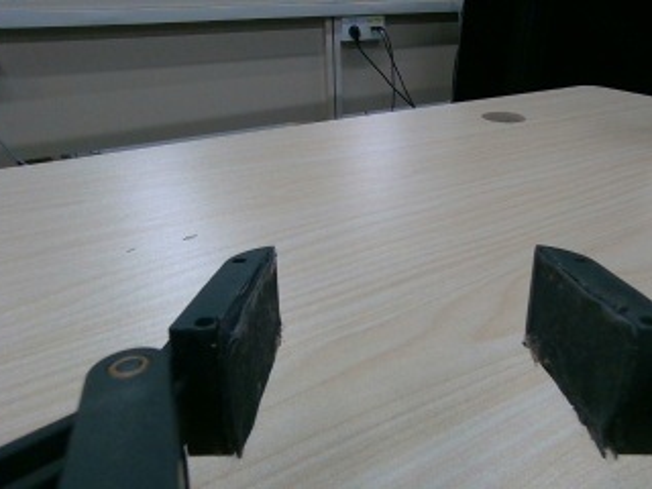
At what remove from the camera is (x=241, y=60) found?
1.468m

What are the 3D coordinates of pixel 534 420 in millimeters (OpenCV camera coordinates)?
(72, 61, 147)

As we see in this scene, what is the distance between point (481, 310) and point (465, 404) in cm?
5.6

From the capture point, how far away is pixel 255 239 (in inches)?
10.57

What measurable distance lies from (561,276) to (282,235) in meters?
0.203

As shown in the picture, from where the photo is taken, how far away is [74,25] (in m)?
1.243

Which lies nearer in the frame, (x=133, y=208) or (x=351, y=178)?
(x=133, y=208)

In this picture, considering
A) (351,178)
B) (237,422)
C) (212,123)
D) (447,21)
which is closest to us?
(237,422)

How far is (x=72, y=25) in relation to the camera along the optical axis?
4.073 feet

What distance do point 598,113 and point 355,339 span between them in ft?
1.541

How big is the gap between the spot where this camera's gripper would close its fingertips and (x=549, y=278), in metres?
0.036

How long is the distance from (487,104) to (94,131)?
49.51 inches

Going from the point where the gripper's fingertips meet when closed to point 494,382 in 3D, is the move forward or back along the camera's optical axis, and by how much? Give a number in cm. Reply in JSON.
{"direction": "forward", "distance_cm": 5.1}

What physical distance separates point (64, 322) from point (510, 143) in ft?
1.226

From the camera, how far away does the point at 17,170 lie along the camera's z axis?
1.286 ft

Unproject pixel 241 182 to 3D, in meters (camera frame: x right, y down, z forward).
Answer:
(-0.064, -0.048, 0.348)

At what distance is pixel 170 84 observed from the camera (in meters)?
1.421

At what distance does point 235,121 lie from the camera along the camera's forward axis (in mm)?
1557

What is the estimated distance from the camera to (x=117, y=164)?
39.6cm

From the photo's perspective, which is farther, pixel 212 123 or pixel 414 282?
pixel 212 123

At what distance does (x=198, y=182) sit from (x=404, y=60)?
153.2 centimetres

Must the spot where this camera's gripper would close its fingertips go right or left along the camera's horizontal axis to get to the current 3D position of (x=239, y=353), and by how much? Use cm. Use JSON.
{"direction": "left", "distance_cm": 3.5}

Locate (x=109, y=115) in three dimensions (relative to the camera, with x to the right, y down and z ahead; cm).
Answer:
(-64.9, -39.0, 139.5)

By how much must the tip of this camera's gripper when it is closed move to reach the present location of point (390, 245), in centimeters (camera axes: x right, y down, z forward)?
(1.7, -0.7, 14.2)

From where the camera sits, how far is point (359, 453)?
0.143 meters

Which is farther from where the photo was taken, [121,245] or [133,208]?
[133,208]

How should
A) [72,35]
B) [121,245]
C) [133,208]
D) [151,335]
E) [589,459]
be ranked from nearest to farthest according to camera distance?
[589,459]
[151,335]
[121,245]
[133,208]
[72,35]
